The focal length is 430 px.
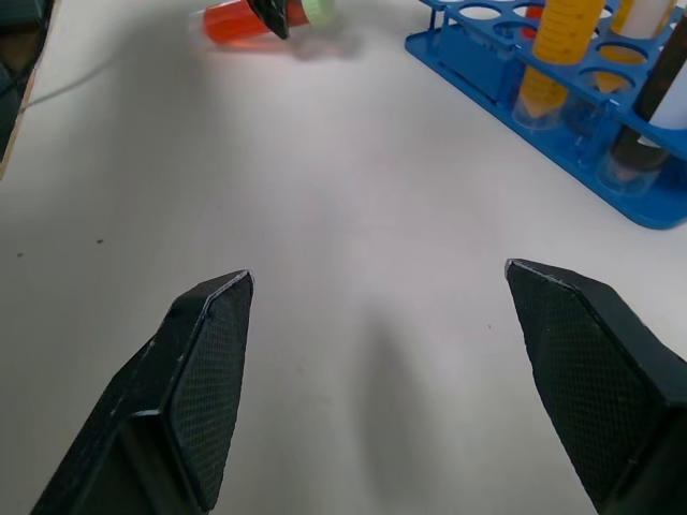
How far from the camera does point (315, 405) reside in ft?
0.494

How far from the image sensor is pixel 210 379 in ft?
0.231

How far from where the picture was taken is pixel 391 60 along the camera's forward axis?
0.334m

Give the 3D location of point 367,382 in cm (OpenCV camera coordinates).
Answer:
(1.1, 4.6, 15.7)

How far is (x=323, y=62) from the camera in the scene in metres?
0.330

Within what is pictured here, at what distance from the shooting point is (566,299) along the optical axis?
0.077m

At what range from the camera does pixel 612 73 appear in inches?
9.12

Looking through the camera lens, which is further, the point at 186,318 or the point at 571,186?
the point at 571,186

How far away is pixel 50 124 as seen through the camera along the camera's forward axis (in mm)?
278

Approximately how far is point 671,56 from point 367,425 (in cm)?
20.3

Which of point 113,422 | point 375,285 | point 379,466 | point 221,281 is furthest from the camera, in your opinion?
point 375,285

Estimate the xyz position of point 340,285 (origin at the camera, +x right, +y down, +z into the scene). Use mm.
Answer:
(1, 13, 187)

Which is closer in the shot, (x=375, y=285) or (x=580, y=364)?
(x=580, y=364)

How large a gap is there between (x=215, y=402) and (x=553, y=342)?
0.209 feet

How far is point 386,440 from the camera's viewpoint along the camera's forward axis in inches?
5.61

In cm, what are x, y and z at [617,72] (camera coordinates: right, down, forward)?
(15.4, -10.2, 23.0)

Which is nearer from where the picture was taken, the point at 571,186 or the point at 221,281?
the point at 221,281

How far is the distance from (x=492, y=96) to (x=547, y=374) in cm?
24.1

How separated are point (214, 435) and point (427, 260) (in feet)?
0.467

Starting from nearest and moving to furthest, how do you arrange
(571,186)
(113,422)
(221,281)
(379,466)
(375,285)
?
(113,422) → (221,281) → (379,466) → (375,285) → (571,186)

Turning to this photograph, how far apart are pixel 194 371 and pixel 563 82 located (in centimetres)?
24.7

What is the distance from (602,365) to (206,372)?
63 millimetres

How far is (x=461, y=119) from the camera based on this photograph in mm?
281
